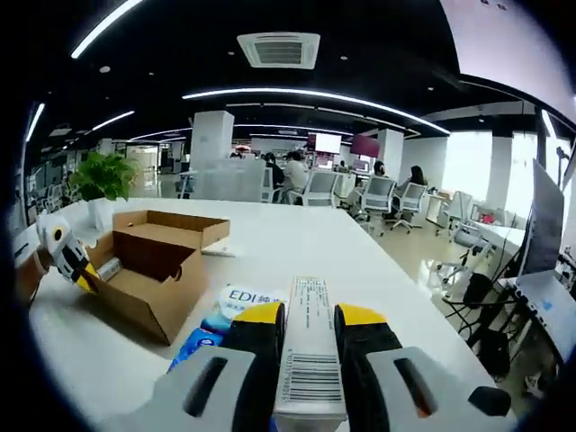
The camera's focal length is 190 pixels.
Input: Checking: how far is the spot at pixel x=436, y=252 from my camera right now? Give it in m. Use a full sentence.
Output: The spot at pixel x=436, y=252 appears at a camera distance of 2.62 metres.
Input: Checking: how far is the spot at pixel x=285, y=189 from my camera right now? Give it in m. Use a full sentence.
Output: The spot at pixel x=285, y=189 appears at a camera distance of 2.86 metres.
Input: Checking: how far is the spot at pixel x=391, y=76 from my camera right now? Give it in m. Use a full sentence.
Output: The spot at pixel x=391, y=76 appears at a camera distance of 2.36 metres.
